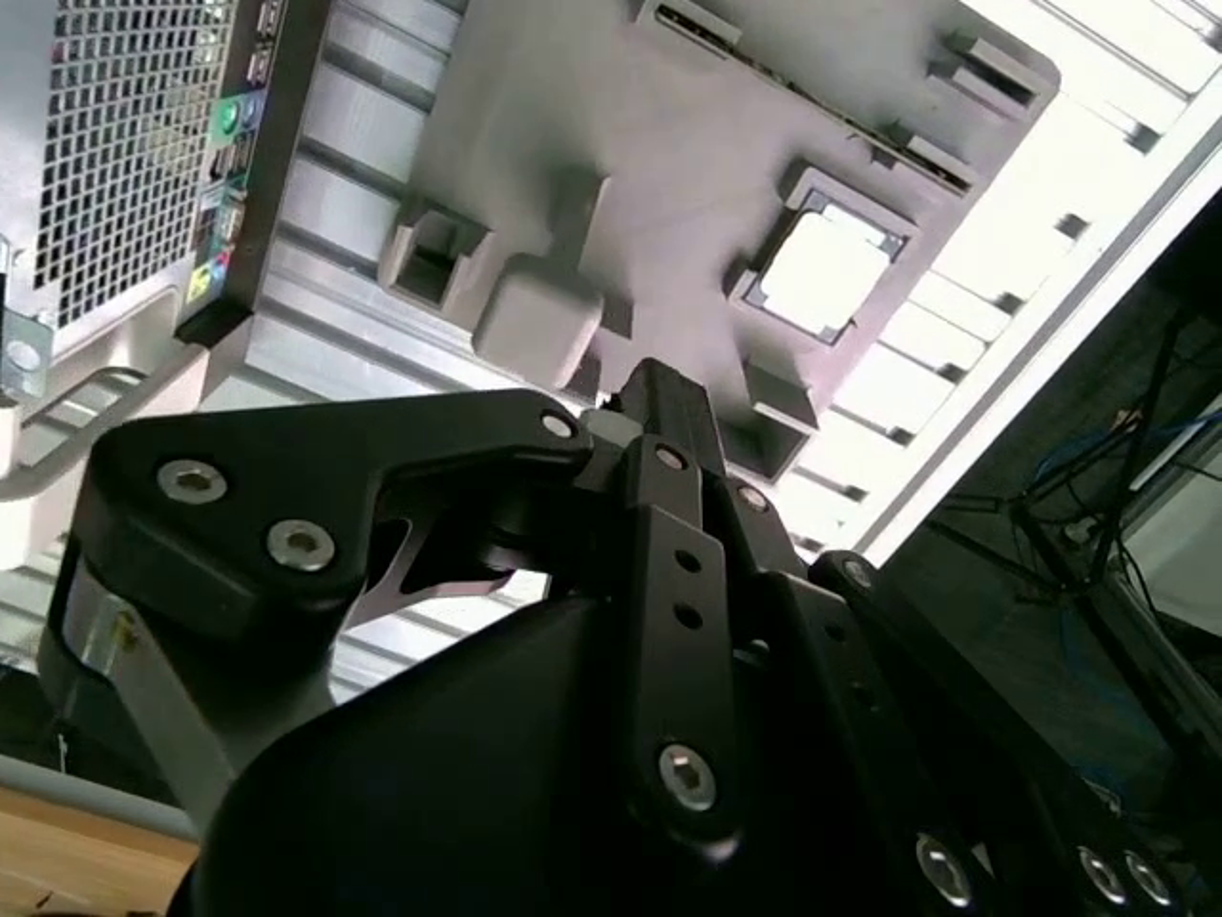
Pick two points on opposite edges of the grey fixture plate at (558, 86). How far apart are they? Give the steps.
True size ≈ 21.6 cm
Edges: (456, 43), (924, 269)
Apparent size = √((924 − 456)² + (269 − 43)²) = 520 px
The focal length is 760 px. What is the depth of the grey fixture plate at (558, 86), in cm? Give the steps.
Depth = focal length × true size ÷ apparent size = 760 × 21.6 ÷ 520 = 31.6 cm
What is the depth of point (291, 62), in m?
0.29
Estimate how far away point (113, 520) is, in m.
0.07
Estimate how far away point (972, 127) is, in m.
0.30
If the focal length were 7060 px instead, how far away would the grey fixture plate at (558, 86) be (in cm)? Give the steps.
Depth = focal length × true size ÷ apparent size = 7060 × 21.6 ÷ 520 = 293.3 cm
